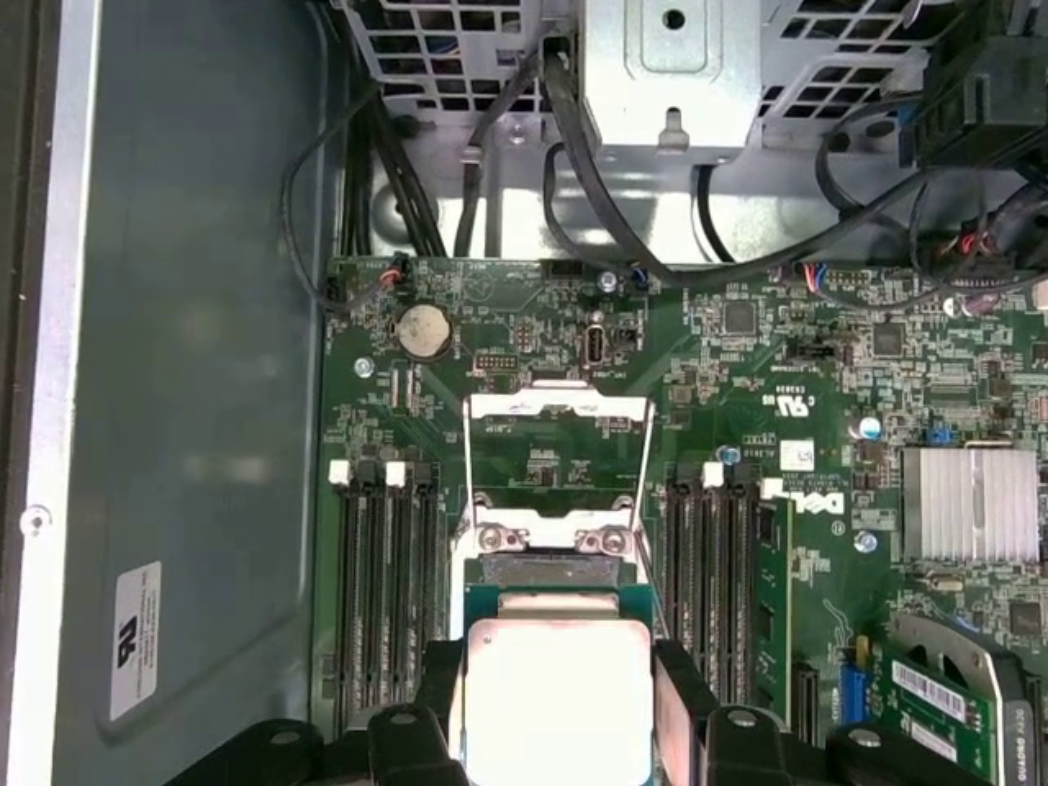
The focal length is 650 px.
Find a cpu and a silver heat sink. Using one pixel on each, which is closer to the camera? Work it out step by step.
Cpu: at (552, 696), depth ≈ 14.6 cm
Silver heat sink: at (970, 510), depth ≈ 23.7 cm
Depths: 14.6 < 23.7
Closer to the camera: cpu
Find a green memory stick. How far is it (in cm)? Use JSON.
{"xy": [773, 595], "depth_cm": 22.5}
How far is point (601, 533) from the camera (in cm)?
24.3
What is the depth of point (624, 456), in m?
0.250
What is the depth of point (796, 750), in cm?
10.6
